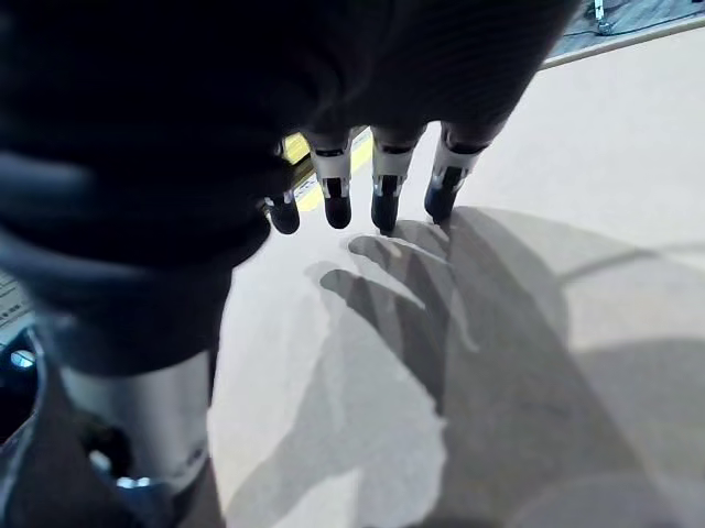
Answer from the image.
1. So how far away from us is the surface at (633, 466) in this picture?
Roughly 7.1 cm.
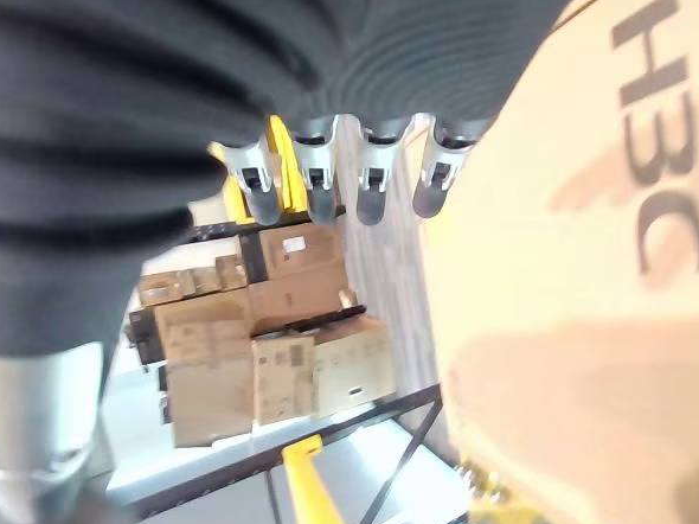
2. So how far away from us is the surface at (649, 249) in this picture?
Roughly 29.8 cm.
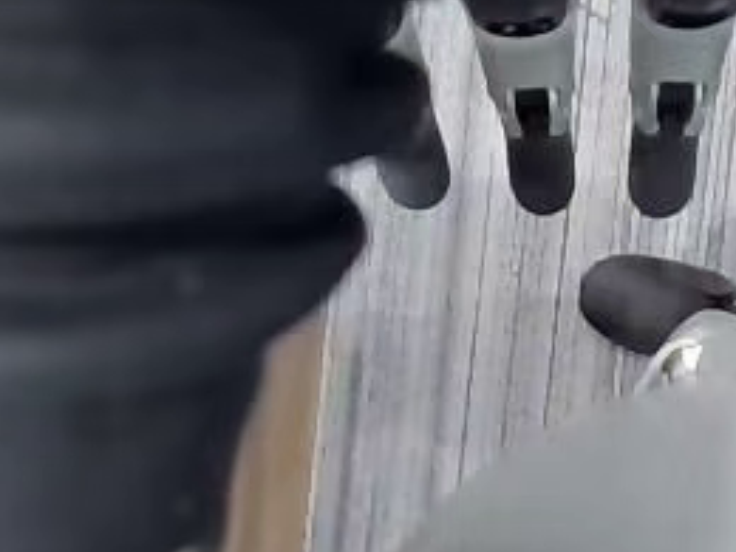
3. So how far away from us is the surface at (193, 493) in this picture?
Roughly 7.0 cm.
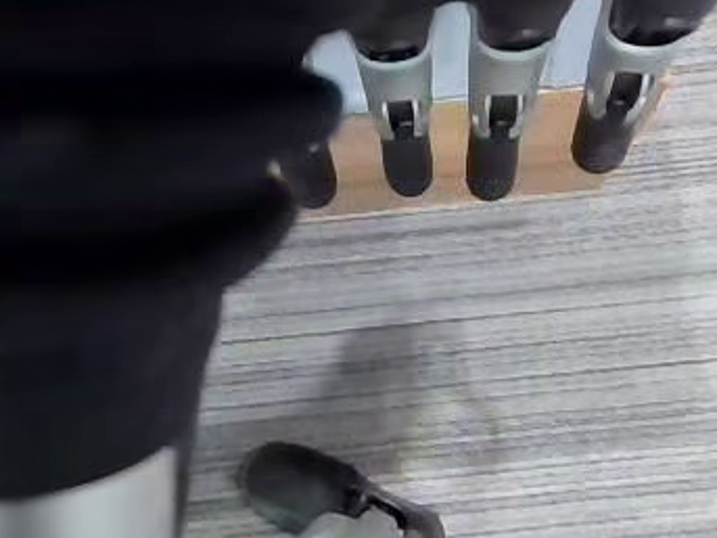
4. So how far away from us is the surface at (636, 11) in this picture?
Roughly 10.9 cm.
